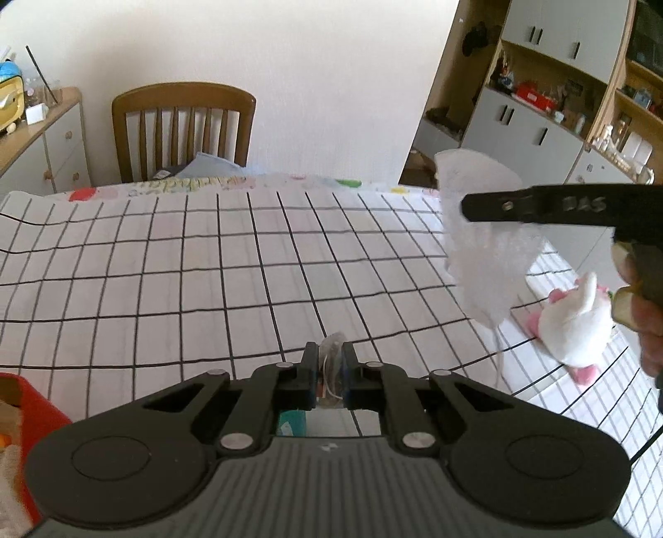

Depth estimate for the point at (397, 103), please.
106.5 cm
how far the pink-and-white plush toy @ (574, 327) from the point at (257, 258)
33.2 cm
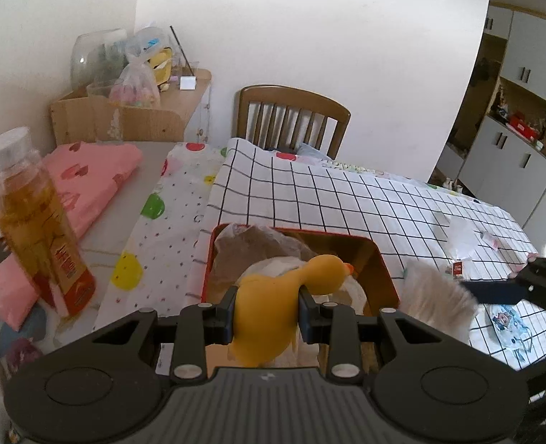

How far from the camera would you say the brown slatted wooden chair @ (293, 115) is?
107.8 cm
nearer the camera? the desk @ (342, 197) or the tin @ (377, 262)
the tin
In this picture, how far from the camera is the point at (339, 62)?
98.3 cm
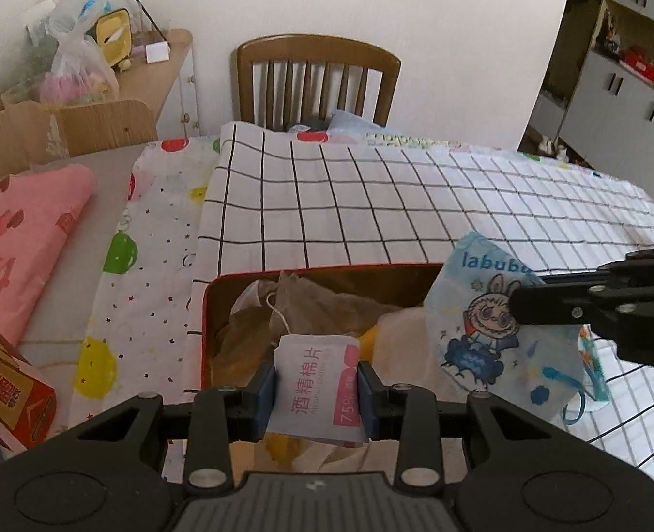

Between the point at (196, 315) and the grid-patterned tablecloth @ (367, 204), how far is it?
21.2 cm
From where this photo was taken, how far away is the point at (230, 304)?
22.0 cm
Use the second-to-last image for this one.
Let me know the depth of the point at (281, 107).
106.3 cm
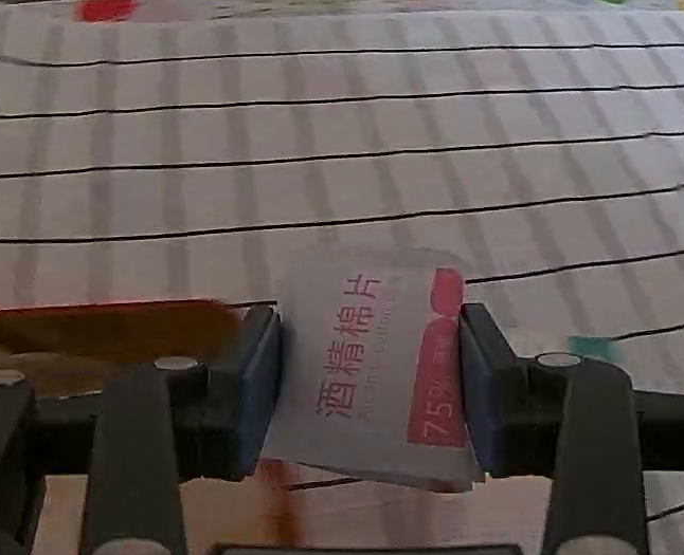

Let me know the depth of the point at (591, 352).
36.3 cm
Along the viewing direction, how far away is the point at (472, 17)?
53.7 cm
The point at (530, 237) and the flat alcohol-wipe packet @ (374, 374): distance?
29.2 cm
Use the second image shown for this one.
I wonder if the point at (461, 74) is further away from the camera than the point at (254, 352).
yes
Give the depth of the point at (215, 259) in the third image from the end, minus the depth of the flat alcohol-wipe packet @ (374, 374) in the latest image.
10.7 cm
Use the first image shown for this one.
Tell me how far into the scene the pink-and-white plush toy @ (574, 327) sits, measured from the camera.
24.1 cm
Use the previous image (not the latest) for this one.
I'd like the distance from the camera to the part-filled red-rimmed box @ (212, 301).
21.4 cm
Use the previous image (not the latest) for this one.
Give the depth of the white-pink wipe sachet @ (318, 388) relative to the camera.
13.5 cm
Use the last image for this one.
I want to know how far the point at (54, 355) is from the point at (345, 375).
19.8 cm
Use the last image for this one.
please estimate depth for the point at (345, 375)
14.1 cm
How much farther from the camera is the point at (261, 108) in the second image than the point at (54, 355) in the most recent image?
74.2 cm
